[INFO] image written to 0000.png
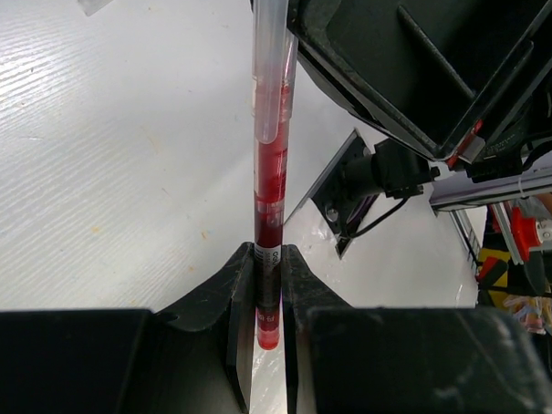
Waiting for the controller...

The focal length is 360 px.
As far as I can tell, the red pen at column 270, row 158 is 4.0 in from the camera.
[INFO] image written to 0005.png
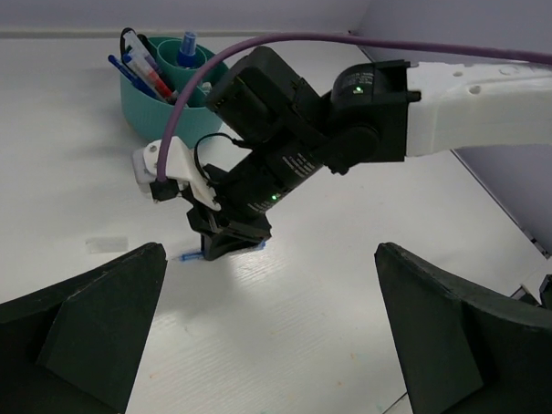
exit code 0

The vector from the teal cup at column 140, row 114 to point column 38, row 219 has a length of 6.8 in.
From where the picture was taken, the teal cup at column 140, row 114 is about 18.2 in away.
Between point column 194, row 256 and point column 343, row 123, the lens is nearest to point column 343, row 123.
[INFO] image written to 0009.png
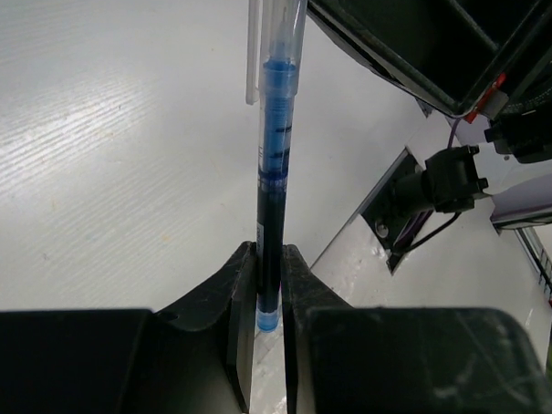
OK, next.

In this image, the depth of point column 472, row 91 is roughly 4.9 in.
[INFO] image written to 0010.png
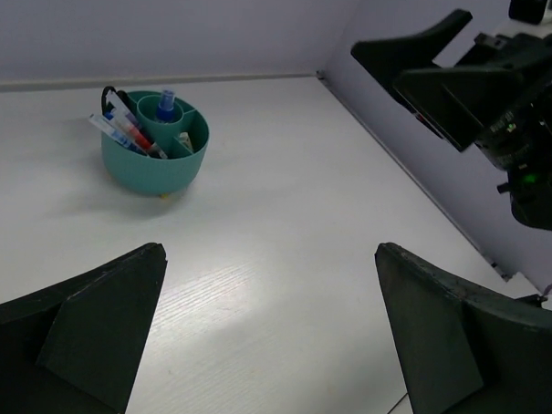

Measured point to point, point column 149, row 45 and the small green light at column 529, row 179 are 26.2 in apart.
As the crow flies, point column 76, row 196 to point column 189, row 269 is 7.3 in.
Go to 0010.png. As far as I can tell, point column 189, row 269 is 19.4 in from the camera.
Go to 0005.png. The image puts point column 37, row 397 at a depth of 3.0 in.
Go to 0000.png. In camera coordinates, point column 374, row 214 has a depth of 25.0 in.
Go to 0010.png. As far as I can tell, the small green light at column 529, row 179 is 13.4 in from the camera.
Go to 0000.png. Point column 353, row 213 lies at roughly 23.0 in from the camera.
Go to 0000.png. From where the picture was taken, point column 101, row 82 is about 12.8 in away.
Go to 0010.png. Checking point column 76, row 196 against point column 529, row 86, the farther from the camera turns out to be point column 76, row 196.
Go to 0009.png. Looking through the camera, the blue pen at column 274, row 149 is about 4.0 in away.
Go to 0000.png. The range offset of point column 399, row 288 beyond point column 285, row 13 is 22.7 in.
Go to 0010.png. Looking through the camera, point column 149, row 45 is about 27.2 in away.
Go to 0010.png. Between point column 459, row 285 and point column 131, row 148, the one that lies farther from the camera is point column 131, row 148.
